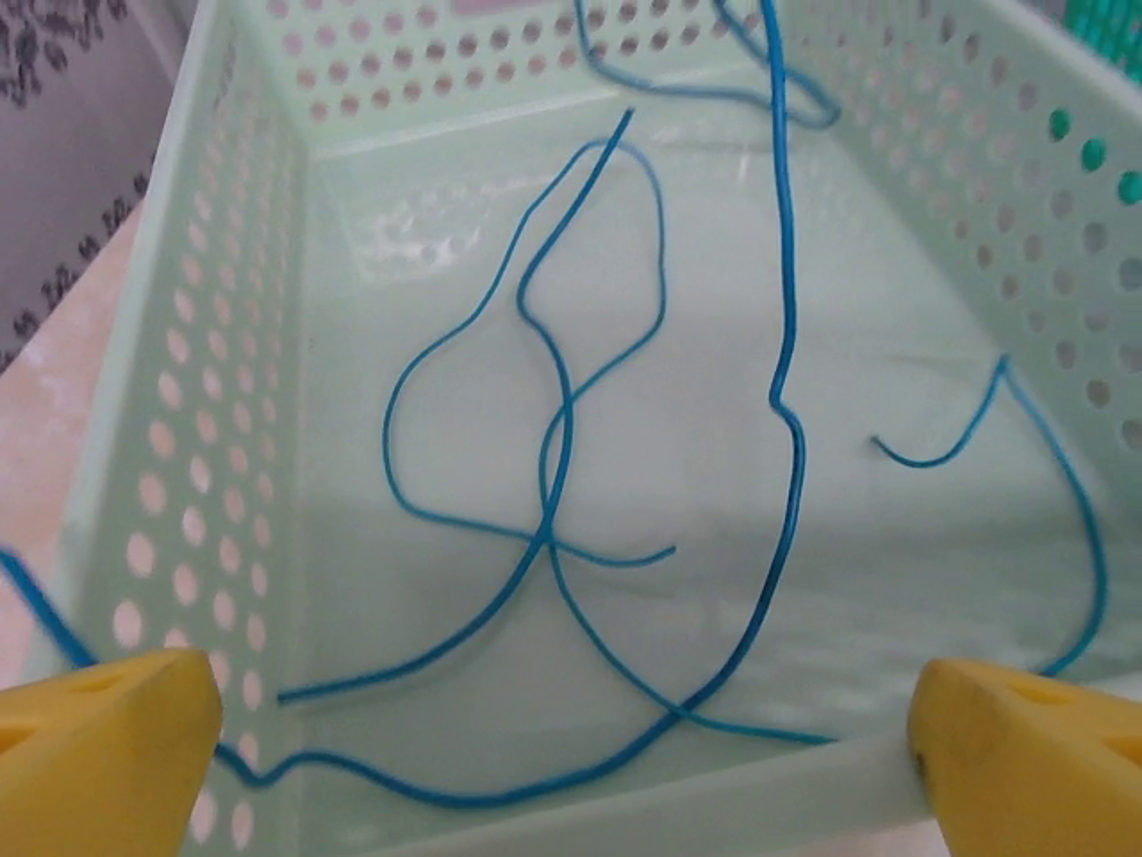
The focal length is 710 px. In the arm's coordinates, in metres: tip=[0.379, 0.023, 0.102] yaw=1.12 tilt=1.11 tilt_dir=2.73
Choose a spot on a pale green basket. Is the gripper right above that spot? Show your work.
Pale green basket: at (354, 152)
Where the gripper would land: (590, 810)
Offset right in the image ≈ -0.108 m
Offset up in the image ≈ 0.280 m
Image right, in the arm's axes = (cos(yaw), sin(yaw)) = (cos(1.12), sin(1.12)) = (0.436, 0.900)
Image up, in the arm's axes = (-sin(yaw), cos(yaw)) = (-0.900, 0.436)
Move = offset right * image right + offset up * image up = -0.108 * (0.436, 0.900) + 0.280 * (-0.900, 0.436) = (-0.299, 0.025) m
Target = tip + move = (0.379, 0.023) + (-0.299, 0.025) = (0.080, 0.048) m
Distance to move = sqrt((-0.299)^2 + 0.025^2) = 0.300 m
Lined up (within 0.02 m)? 0.300 >= 0.02, so no
